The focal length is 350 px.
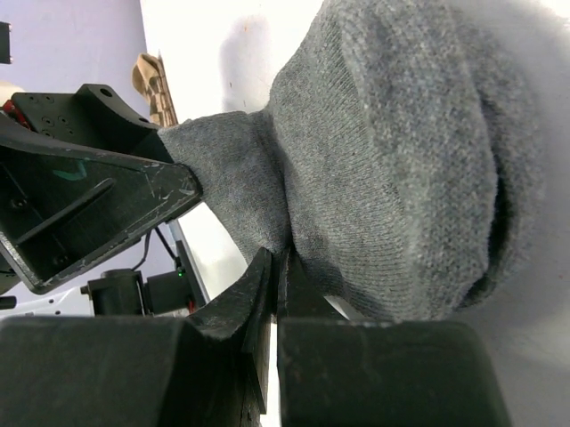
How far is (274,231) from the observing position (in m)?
0.140

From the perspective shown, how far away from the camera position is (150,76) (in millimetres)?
458

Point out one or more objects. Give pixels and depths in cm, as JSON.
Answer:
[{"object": "grey sock", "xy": [391, 151], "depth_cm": 7.0}]

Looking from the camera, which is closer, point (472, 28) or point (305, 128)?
point (472, 28)

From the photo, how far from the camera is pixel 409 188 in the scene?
2.76 inches

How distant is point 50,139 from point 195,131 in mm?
68

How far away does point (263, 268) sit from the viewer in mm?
114

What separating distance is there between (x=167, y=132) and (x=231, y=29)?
0.288ft

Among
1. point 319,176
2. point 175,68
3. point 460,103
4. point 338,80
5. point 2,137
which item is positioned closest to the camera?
point 460,103

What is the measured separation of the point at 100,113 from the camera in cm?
21.3

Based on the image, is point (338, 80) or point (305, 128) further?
point (305, 128)

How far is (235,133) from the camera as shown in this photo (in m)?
0.144

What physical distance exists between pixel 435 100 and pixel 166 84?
448mm

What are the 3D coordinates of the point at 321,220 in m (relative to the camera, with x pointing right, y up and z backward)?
(0.010, -0.003, -0.118)

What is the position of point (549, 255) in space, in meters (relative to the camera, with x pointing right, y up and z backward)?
(0.047, -0.008, -0.063)

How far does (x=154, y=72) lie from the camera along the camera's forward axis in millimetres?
449

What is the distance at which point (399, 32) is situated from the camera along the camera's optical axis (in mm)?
65

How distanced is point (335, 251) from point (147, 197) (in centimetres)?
8.1
